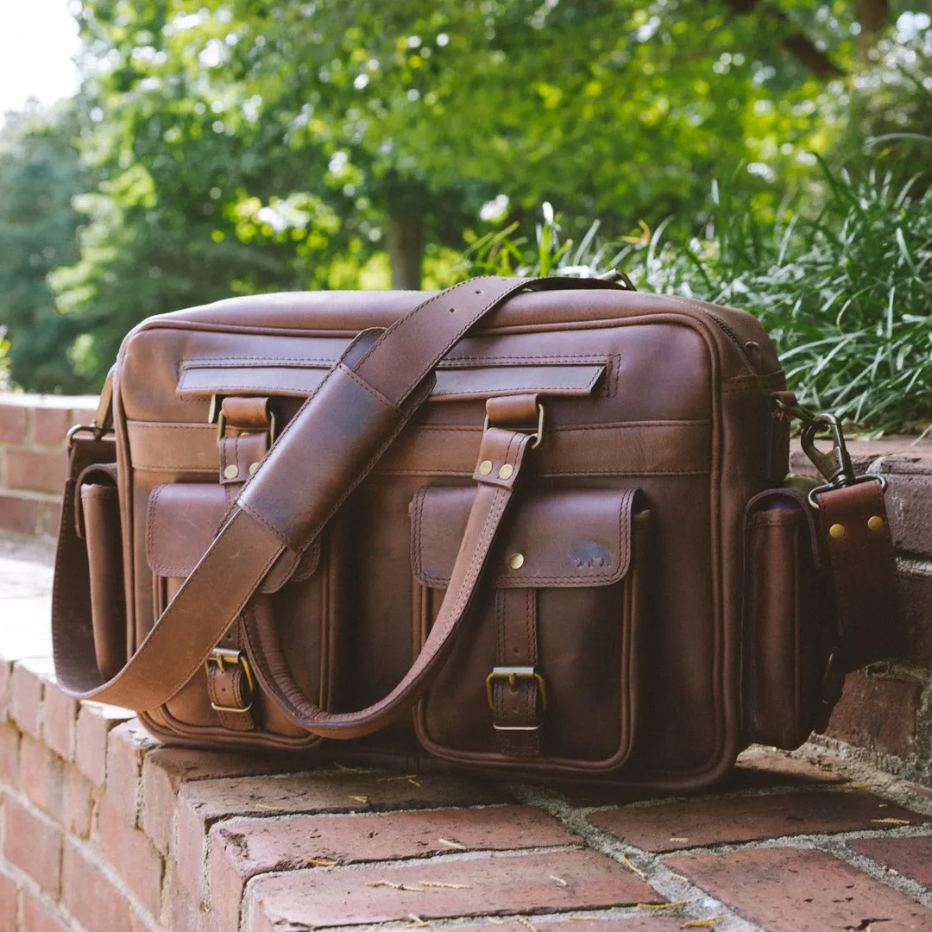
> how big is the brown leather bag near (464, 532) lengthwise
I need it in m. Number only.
0.477
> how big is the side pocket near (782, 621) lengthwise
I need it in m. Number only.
0.144
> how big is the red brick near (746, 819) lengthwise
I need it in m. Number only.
0.188
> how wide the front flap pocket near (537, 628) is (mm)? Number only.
153
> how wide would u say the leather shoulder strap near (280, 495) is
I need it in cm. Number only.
5.0
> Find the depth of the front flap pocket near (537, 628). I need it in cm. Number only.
92.0
